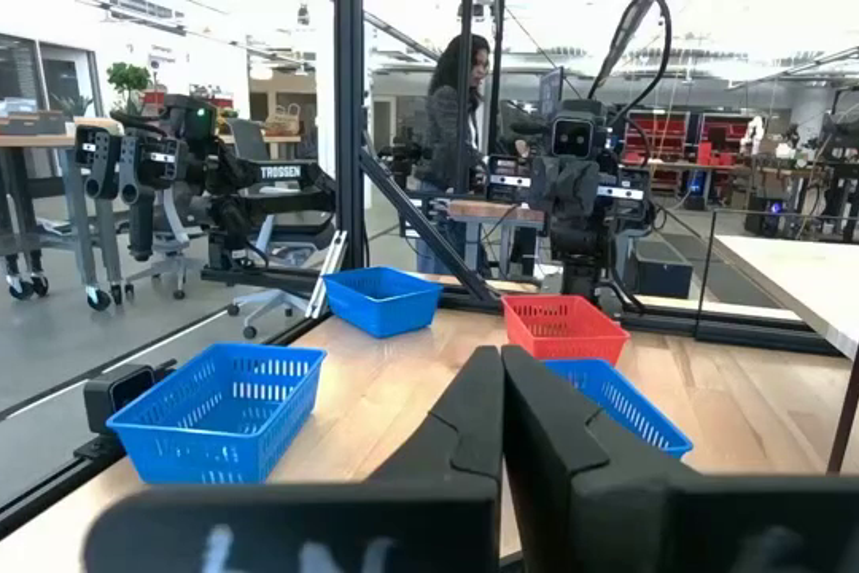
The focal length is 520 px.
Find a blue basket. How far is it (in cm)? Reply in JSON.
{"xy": [395, 312], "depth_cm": 68.2}
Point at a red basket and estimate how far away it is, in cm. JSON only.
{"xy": [557, 325], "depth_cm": 68.5}
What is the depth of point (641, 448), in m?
0.064
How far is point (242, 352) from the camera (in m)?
0.495
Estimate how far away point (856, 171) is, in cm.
345.7
